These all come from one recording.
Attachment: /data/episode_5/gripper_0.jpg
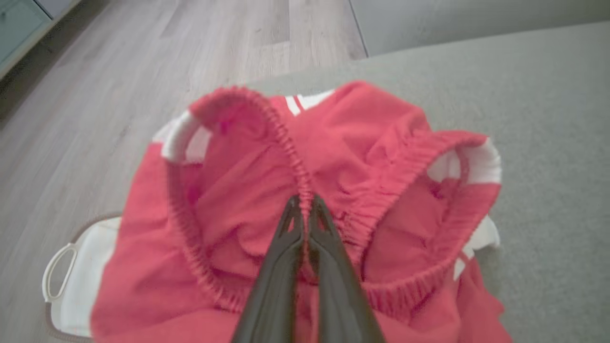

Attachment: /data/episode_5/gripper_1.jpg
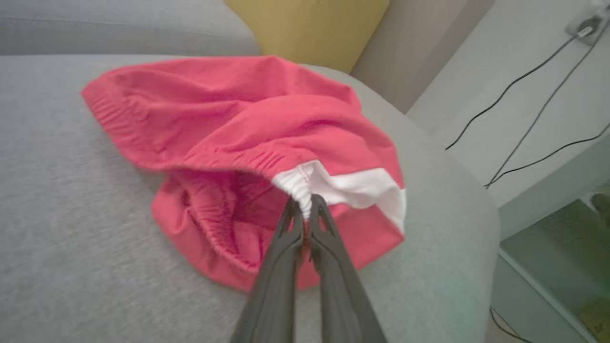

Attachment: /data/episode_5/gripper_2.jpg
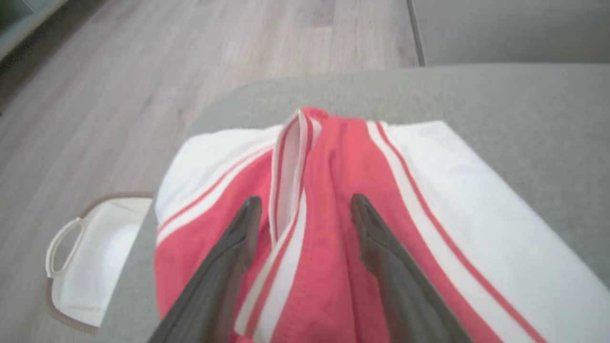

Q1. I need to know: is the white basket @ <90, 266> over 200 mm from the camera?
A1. Yes.

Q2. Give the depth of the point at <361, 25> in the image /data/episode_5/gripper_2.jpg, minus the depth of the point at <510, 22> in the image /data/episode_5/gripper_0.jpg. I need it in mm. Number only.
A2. 530

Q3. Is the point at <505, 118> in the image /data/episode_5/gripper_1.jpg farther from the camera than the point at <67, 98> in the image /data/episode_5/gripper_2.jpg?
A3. No.

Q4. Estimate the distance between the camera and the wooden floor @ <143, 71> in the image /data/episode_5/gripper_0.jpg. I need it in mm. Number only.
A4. 1109

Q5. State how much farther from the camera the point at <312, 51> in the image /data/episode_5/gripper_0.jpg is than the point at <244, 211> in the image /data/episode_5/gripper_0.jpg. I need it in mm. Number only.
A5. 829

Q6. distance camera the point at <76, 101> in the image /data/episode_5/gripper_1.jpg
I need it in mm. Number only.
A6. 177

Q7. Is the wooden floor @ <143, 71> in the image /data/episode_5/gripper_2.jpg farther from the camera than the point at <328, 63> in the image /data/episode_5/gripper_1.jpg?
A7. Yes.

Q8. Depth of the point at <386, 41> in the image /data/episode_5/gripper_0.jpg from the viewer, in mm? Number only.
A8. 483

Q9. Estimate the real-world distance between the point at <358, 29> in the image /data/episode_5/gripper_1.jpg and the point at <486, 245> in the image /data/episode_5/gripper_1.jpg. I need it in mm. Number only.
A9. 646

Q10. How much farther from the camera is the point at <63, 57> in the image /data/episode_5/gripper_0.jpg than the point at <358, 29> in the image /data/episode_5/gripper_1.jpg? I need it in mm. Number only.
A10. 759

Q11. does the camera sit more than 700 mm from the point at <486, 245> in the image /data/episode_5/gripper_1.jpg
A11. No.

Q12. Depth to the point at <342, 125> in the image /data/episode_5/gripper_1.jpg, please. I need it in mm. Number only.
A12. 158

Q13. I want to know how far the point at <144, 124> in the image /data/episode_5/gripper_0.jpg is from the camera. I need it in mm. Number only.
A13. 901

